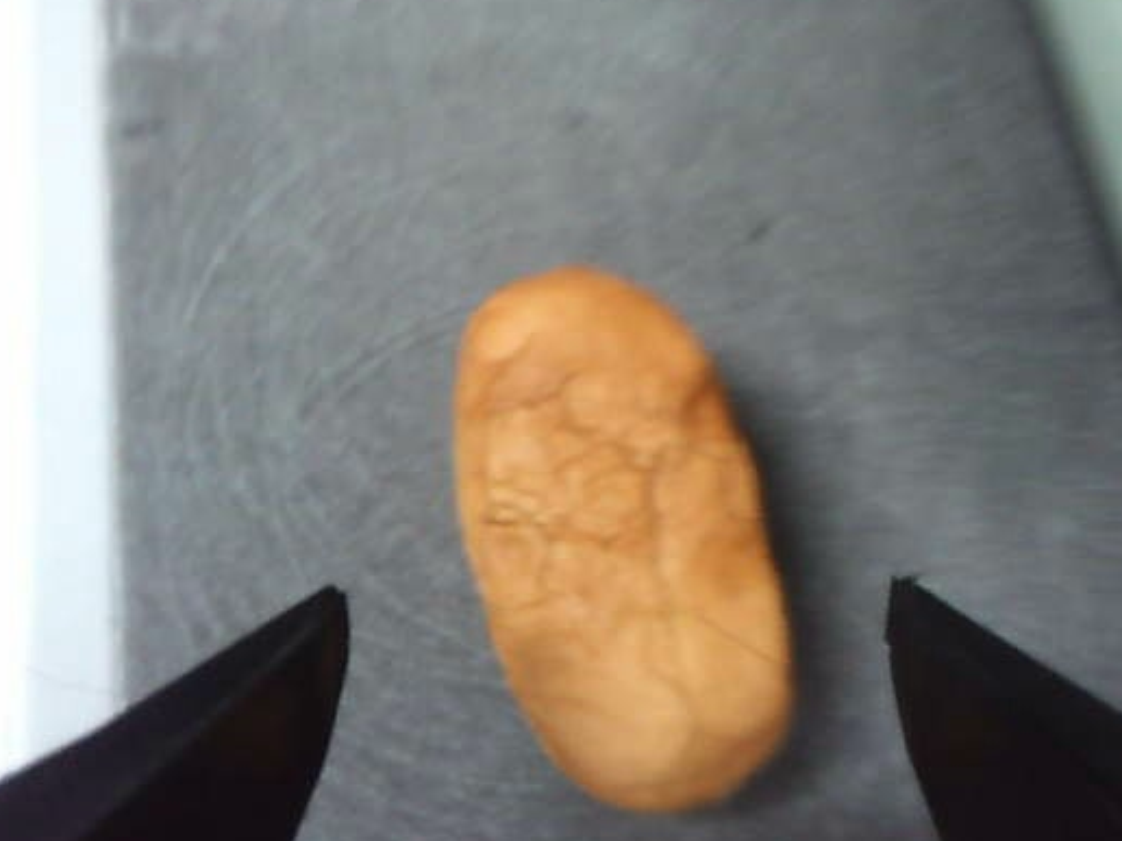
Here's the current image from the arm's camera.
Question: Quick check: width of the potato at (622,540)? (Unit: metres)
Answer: Roughly 0.048 metres

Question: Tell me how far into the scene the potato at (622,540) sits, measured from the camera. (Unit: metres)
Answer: Roughly 0.155 metres

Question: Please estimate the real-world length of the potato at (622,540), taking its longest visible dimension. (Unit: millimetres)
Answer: Roughly 91 millimetres

